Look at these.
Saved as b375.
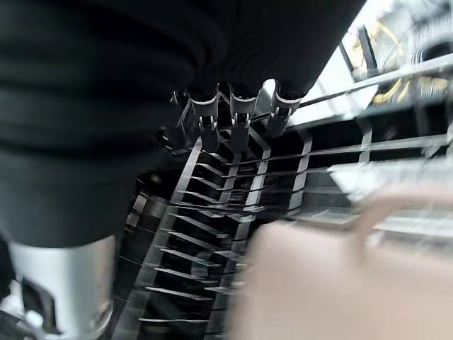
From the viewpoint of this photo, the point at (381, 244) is eight centimetres away.
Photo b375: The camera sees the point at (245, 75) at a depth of eight centimetres.
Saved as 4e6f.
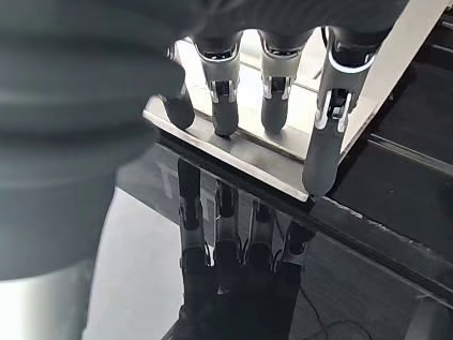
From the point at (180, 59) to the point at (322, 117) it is thirteen centimetres.
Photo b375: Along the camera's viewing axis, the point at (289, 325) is seven centimetres out.
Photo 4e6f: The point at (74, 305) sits seven centimetres from the camera.
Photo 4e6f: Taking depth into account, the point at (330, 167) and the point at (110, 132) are eleven centimetres apart.
